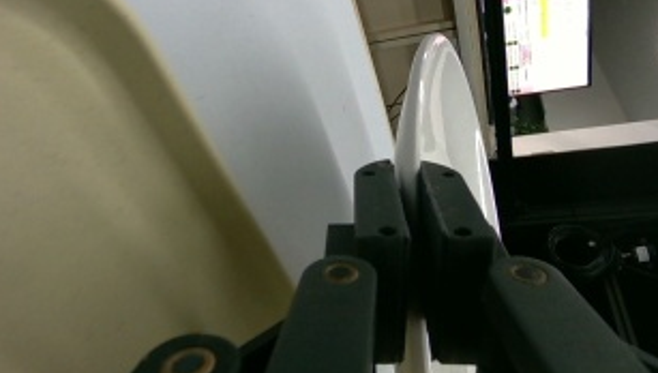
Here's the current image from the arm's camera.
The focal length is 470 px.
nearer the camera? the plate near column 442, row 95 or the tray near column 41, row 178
tray
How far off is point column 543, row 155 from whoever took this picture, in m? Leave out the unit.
1.249
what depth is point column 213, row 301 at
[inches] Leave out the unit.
5.4
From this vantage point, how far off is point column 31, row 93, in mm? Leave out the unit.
89
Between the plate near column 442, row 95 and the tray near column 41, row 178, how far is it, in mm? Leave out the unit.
160
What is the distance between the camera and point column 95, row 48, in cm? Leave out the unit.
9.9
